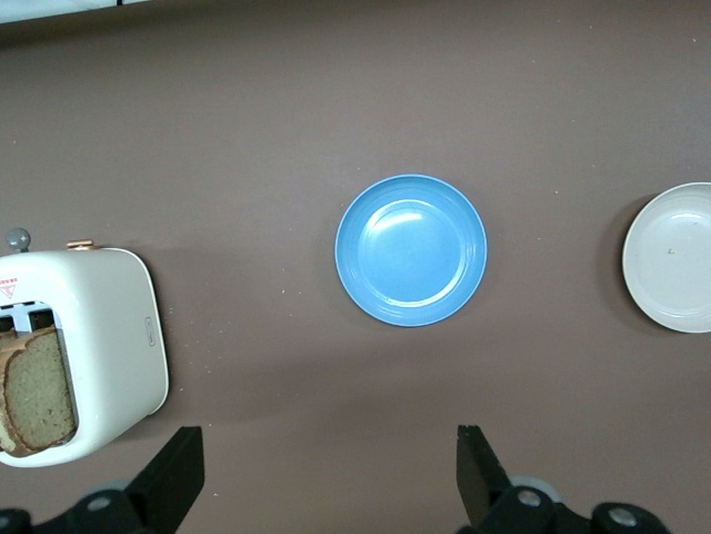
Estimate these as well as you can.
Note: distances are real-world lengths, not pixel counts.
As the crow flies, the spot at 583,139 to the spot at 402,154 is 24.6 cm.
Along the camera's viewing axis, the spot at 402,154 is 58.1 cm out.
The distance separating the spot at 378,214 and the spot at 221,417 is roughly 35.7 cm.
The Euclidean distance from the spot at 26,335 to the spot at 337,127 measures 42.4 cm.
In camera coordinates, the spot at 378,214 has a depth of 57.6 cm.
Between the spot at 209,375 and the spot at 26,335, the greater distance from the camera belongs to the spot at 209,375.
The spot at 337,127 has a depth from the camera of 58.1 cm.
